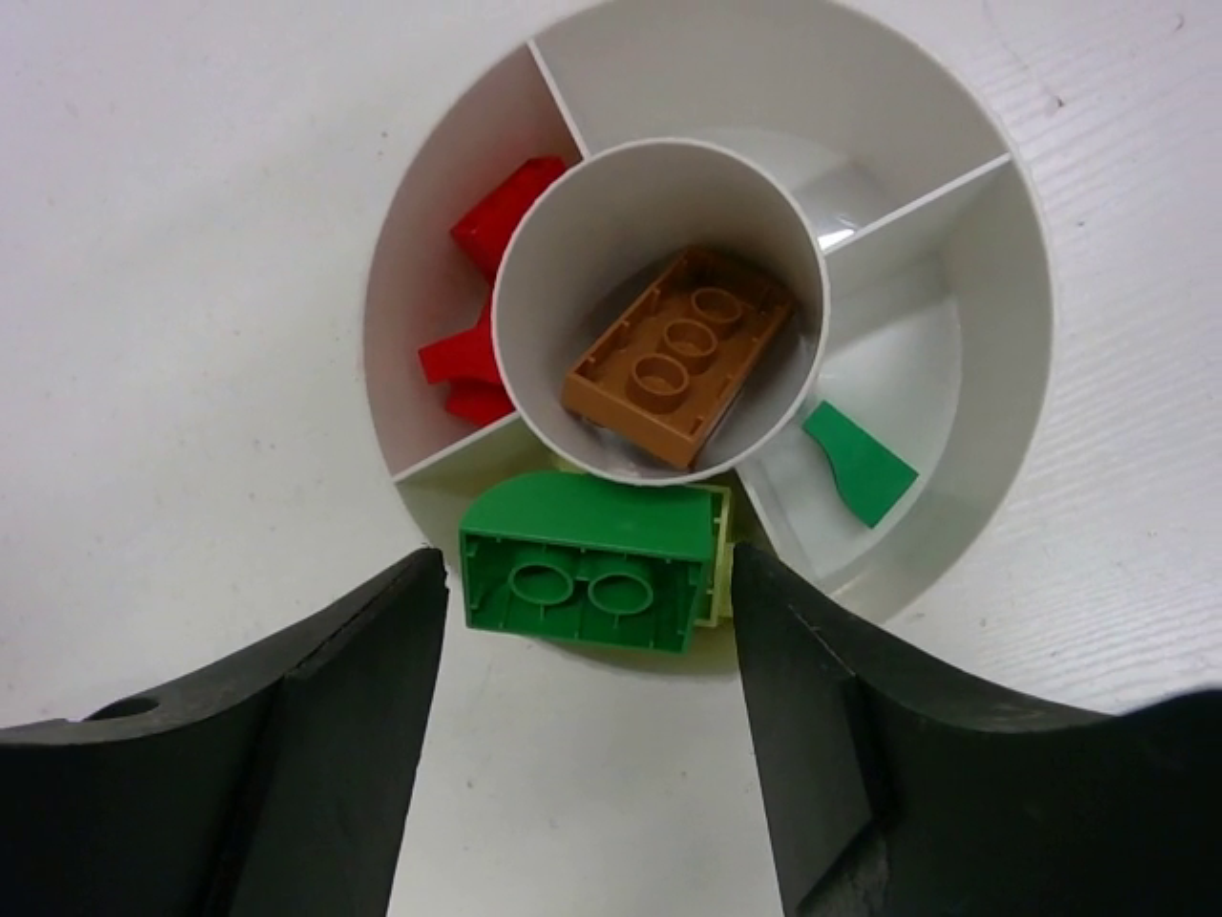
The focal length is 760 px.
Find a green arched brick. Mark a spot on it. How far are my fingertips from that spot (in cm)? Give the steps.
Where the fingertips would meet: pixel (588, 562), depth ≈ 14.9 cm
Green arched brick: pixel (583, 597), depth ≈ 15.5 cm
Forward = object depth - fingertip depth = 15.5 - 14.9 = 0.6 cm
Right of the fingertips ≈ -0.1 cm
Down from the fingertips ≈ 0.8 cm
Total distance = sqrt(forward^2 + right^2 + down^2) = sqrt(0.6^2 + (-0.1)^2 + 0.8^2) = 1.0 cm
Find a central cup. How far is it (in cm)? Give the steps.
Location: (659, 201)
Edges: (661, 140), (661, 484)
Size in the image = 484 - 140 = 344 px
Physical size ≈ 6.3 cm
Depth = focal length * physical size / size in the image = 760 * 6.3 / 344 = 13.9 cm
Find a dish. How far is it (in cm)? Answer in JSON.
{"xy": [764, 67], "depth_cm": 16.6}
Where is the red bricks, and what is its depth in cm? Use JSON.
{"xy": [474, 354], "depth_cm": 18.7}
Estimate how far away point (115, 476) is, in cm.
30.5
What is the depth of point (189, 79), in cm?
29.3
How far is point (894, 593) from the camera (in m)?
0.160
